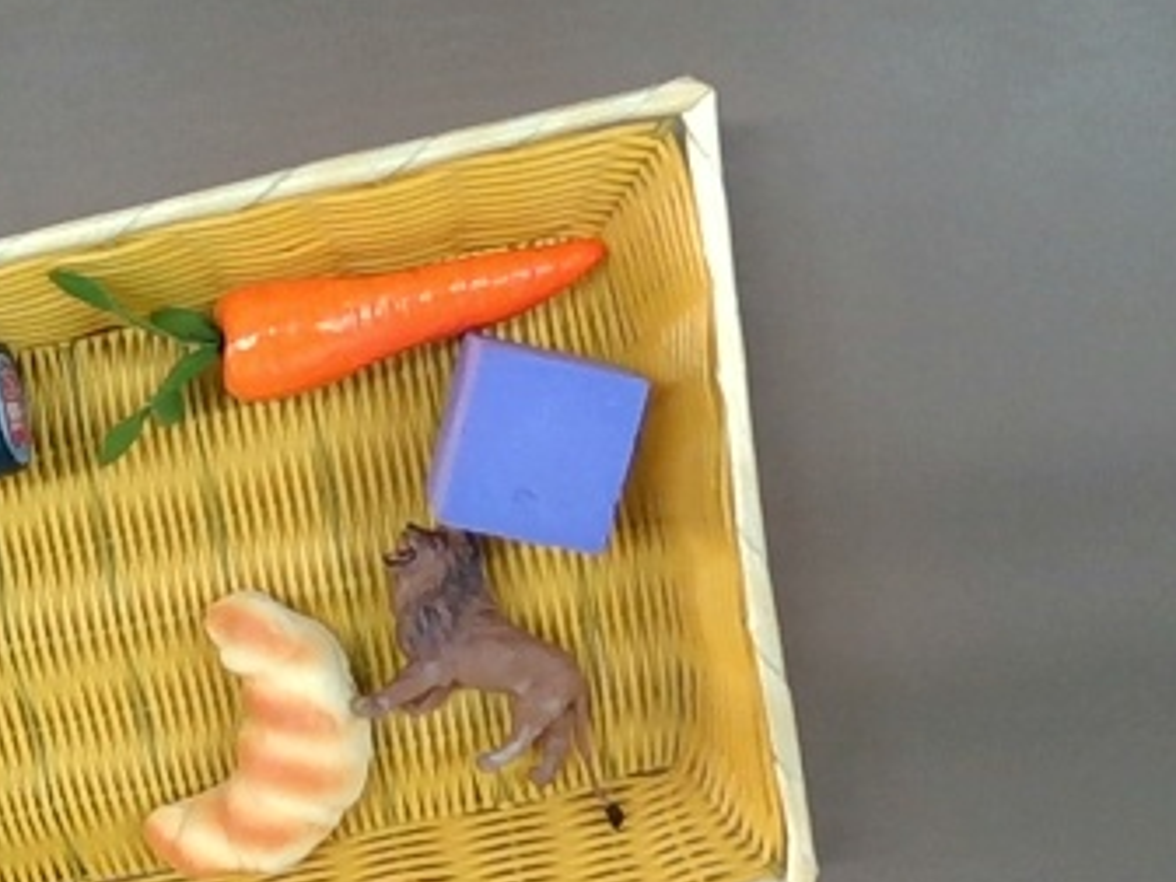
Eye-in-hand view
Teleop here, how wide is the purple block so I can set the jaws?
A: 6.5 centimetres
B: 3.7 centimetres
A
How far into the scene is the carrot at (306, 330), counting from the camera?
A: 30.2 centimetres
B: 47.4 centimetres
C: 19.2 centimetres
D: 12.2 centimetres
B
